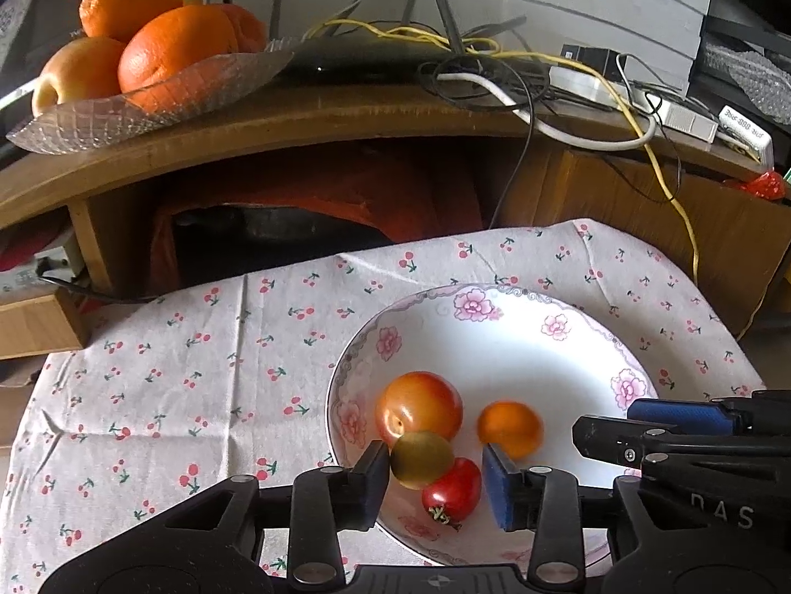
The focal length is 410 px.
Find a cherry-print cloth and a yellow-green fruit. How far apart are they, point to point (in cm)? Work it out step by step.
Cherry-print cloth: at (180, 382), depth ≈ 23.1 cm
Yellow-green fruit: at (422, 460), depth ≈ 14.4 cm
Offset across the image ≈ 16.5 cm
Depth offset = 23.1 - 14.4 = 8.7 cm
Straight-line distance = sqrt(offset across the image^2 + depth offset^2) = sqrt(16.5^2 + 8.7^2) = 18.7 cm
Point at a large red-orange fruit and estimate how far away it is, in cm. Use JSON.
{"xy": [419, 405], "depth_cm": 19.1}
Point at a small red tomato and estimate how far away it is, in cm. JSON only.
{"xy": [451, 496], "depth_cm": 17.3}
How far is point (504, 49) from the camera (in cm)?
36.0
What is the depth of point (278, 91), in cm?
26.3
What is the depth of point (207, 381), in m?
0.23
